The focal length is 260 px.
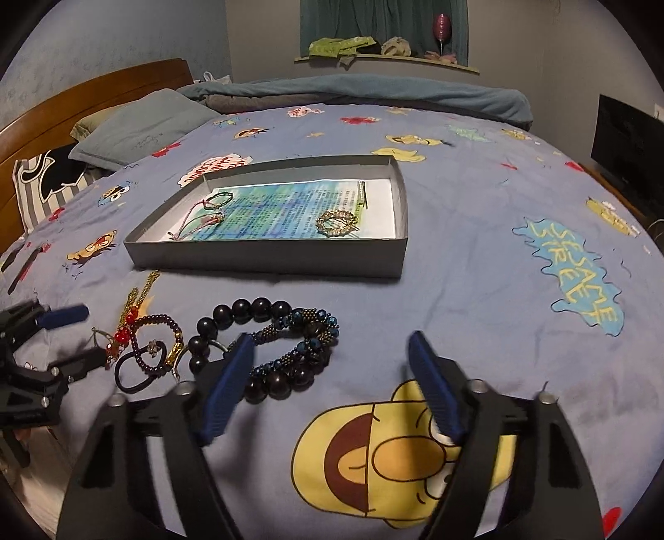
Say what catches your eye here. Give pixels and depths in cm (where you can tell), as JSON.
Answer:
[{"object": "blue beaded bracelet", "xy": [309, 337]}, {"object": "grey tray", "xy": [266, 254], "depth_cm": 18.9}, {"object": "grey pillow", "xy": [137, 129], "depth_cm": 68.0}, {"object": "blue cartoon bedspread", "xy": [498, 249], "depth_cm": 20.1}, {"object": "folded blanket", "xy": [353, 92], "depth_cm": 94.8}, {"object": "black bead bracelet", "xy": [233, 316]}]

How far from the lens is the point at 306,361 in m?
0.137

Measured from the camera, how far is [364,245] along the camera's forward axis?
169 millimetres

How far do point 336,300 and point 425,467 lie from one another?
0.402 ft

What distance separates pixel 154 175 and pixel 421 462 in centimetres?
70.1

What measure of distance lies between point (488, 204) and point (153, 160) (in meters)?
0.833

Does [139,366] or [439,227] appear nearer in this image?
[139,366]

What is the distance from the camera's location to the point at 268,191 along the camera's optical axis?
0.331m

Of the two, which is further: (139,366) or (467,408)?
(139,366)

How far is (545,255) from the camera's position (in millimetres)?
189

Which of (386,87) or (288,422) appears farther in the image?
(386,87)

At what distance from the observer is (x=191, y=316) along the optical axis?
0.589 feet

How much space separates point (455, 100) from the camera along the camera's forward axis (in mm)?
829

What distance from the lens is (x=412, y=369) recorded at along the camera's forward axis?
0.107 metres

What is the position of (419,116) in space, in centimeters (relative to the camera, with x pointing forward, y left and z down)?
(75.4, -32.7, -56.5)

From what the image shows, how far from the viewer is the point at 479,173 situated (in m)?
0.343

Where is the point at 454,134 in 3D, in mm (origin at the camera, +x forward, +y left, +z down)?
(549, -334, -369)
